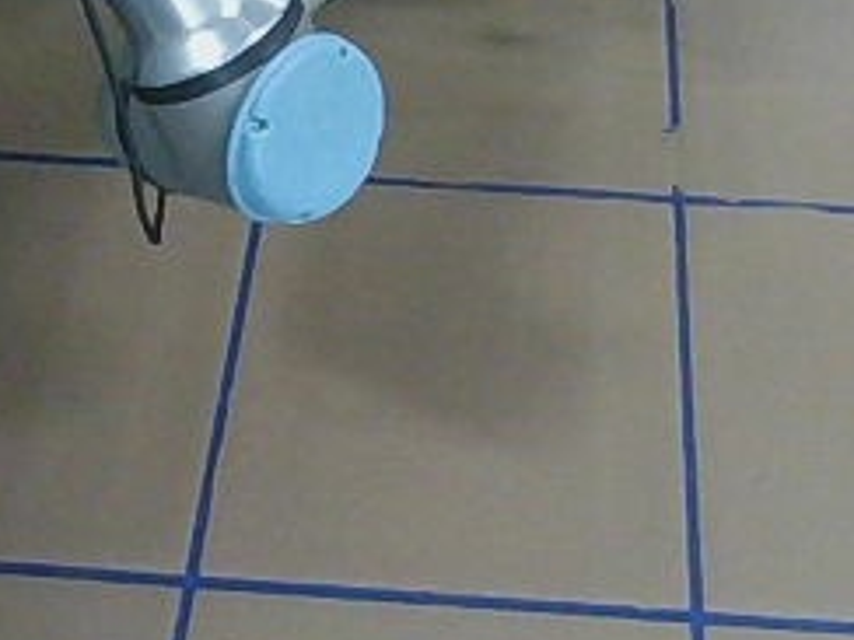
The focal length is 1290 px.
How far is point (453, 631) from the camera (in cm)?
100.0
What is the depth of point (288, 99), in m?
0.743
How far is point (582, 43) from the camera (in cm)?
134.8
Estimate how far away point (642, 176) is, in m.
1.257
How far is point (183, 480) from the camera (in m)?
1.074
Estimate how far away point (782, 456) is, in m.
1.085
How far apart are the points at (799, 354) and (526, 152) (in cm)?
32.5
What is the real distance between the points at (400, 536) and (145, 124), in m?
0.420
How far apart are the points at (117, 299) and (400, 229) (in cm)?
26.8
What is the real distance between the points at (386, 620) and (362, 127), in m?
0.422
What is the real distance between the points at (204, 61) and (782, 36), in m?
0.806
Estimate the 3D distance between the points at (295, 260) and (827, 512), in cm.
51.3
